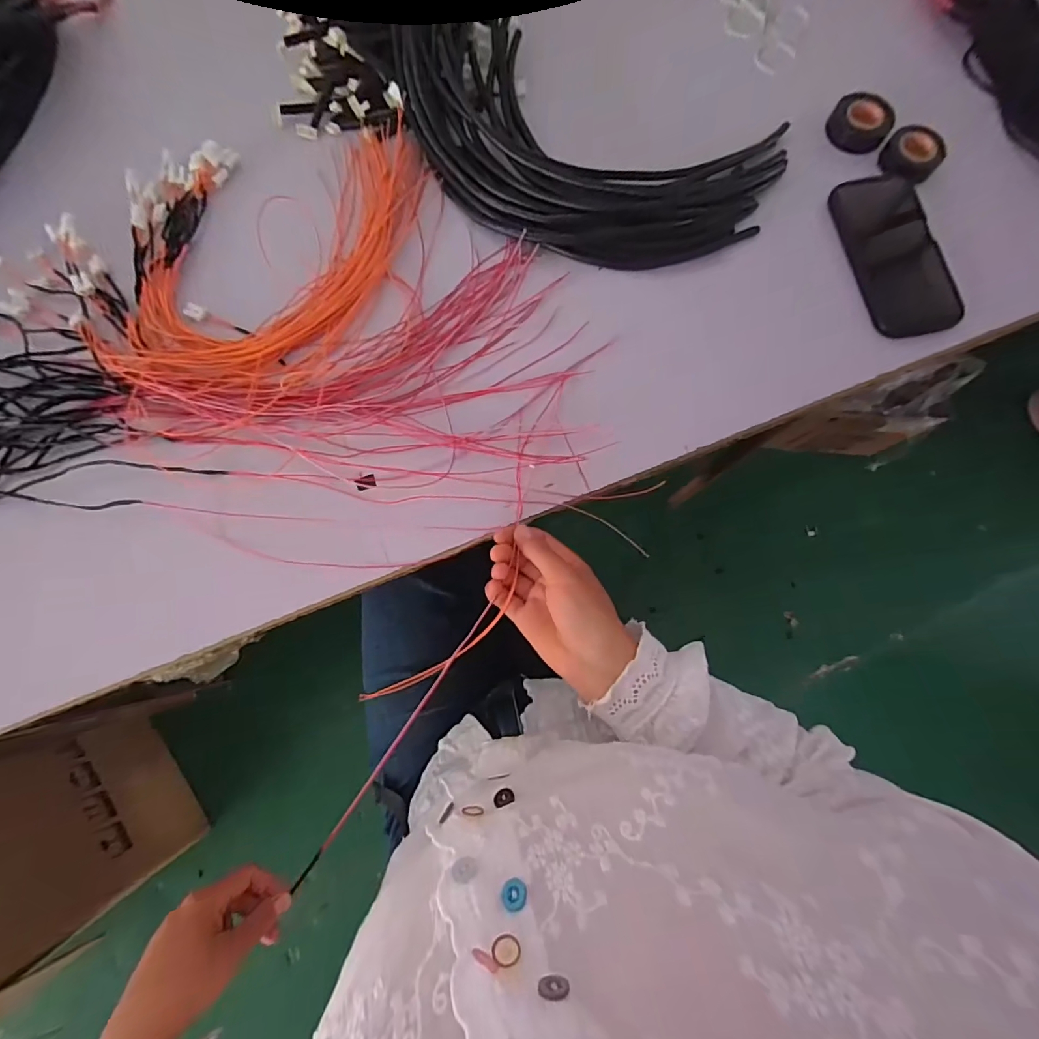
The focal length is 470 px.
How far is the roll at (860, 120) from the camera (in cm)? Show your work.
Edge pixels: (825, 123), (894, 122)
Actual size ≈ 7.3 cm
Size in pixels = √((894 − 825)² + (123 − 122)²) = 69 px
Depth = focal length × actual size ÷ size in pixels = 470 × 7.3 ÷ 69 = 49.7 cm
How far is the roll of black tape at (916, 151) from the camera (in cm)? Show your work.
Edge pixels: (885, 142), (941, 163)
Actual size ≈ 6.2 cm
Size in pixels = √((941 − 885)² + (163 − 142)²) = 60 px
Depth = focal length × actual size ÷ size in pixels = 470 × 6.2 ÷ 60 = 48.6 cm
